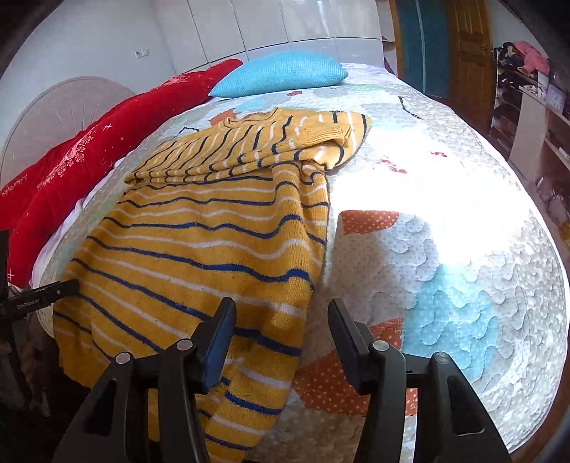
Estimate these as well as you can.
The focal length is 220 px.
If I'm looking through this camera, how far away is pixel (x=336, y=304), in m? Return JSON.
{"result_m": 0.105}
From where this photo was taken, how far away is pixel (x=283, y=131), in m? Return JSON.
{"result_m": 0.237}
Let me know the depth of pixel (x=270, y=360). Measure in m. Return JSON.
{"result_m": 0.114}
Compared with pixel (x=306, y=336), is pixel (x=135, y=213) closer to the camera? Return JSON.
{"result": false}
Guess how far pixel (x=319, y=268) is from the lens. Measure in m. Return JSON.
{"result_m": 0.147}
